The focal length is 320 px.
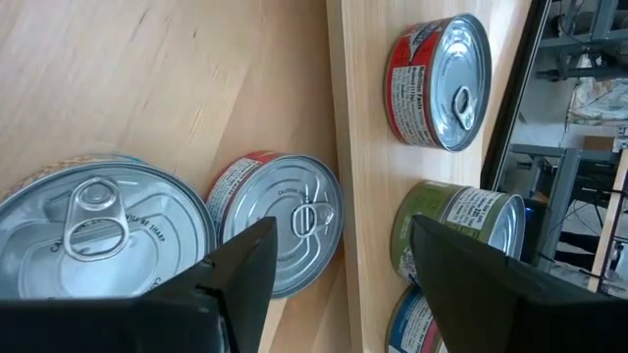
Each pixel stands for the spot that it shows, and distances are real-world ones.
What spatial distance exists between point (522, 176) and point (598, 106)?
178.1cm

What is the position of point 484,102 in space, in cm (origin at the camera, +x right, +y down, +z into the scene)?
(13.0, -5.4, 23.6)

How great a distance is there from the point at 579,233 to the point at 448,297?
128.49 inches

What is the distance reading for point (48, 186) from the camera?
0.379 ft

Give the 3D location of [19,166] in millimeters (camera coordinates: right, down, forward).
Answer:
(-121, -4, 132)

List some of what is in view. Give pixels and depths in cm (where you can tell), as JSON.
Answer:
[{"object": "shelf", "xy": [358, 117], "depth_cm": 20.1}, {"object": "red-labelled tin", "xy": [280, 230]}]

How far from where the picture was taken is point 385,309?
26.2 cm

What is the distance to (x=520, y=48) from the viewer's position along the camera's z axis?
465 millimetres

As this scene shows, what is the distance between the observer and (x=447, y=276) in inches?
3.26

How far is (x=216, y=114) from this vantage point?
18.5cm

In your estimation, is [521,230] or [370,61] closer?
[370,61]

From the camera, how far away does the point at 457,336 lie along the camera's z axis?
80 millimetres

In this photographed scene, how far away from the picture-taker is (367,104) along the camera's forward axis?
0.673ft

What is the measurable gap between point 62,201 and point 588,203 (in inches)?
128.15

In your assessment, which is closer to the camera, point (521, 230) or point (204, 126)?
point (204, 126)

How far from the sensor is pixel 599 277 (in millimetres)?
2150

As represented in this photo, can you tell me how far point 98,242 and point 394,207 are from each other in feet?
0.62

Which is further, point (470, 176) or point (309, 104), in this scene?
point (470, 176)
